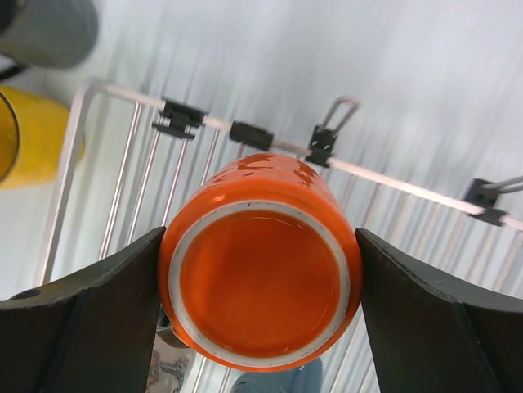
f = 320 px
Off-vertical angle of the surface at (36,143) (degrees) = 3
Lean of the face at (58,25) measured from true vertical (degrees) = 5
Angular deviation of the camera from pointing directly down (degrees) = 9
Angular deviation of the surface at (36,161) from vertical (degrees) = 2
